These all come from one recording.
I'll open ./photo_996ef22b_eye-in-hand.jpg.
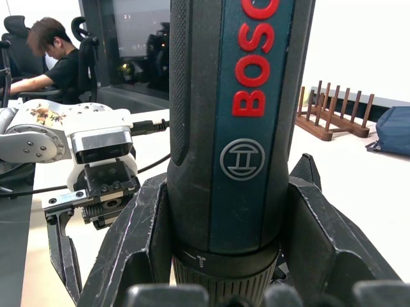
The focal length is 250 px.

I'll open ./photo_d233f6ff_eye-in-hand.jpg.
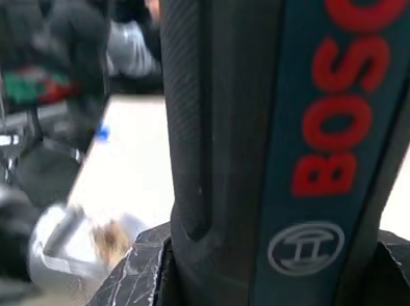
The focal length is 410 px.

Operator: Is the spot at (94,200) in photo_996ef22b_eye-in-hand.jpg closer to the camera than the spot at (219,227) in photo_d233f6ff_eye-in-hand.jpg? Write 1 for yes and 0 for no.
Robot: 0
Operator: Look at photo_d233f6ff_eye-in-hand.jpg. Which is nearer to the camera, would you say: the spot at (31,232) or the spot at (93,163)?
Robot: the spot at (31,232)
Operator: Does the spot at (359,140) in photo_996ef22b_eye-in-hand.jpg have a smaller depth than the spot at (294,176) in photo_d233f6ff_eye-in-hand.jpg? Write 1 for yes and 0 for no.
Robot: 0
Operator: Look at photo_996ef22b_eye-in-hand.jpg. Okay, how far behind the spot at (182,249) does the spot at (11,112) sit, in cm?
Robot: ~18.3 cm
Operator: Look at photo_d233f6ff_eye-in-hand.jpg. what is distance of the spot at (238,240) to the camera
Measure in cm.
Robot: ~5.9 cm
